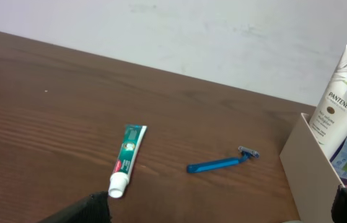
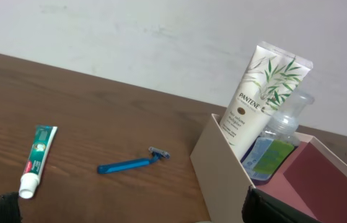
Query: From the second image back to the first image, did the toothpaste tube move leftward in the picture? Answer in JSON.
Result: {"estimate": "no"}
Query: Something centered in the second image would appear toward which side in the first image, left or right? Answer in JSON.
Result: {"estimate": "right"}
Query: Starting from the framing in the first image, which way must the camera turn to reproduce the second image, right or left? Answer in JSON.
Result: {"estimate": "right"}
